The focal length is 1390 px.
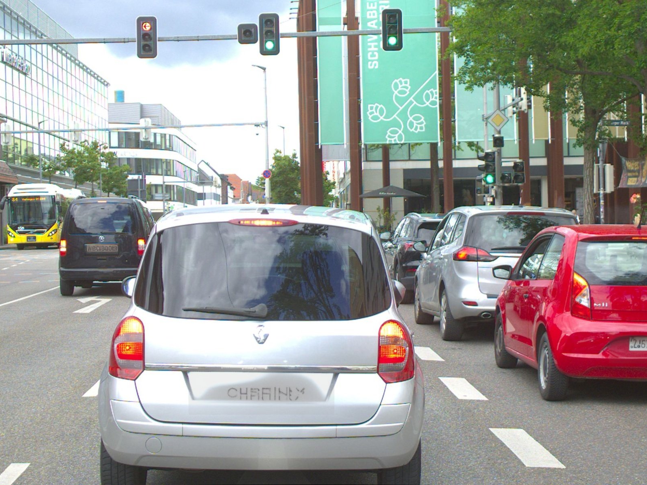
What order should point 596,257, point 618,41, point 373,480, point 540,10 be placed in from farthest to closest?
point 540,10, point 618,41, point 596,257, point 373,480

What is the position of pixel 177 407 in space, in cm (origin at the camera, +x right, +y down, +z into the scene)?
(-70, 79, 667)

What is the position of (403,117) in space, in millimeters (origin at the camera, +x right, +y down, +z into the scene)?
(3741, -5804, 64867)

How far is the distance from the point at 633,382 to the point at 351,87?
179 ft

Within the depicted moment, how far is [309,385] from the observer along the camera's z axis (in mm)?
6695

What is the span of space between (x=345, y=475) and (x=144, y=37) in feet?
95.1

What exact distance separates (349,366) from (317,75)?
2544 inches

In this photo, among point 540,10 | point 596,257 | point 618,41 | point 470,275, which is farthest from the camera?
point 540,10

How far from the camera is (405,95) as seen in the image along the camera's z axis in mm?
64856

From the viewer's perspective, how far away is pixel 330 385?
6.73 m

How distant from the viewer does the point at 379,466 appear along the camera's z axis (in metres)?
6.73

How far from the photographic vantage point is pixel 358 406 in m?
6.67

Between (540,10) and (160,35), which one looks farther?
(160,35)

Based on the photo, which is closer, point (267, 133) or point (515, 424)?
point (515, 424)

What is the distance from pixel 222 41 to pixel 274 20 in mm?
1409

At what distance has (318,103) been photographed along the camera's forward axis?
212 ft

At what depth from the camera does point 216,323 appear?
22.1 feet

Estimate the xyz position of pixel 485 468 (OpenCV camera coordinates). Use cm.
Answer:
(99, 138, 850)

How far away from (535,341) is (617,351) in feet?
4.75

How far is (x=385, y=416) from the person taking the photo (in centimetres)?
671

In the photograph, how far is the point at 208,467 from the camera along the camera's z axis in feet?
22.0

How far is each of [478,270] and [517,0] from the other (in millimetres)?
9588
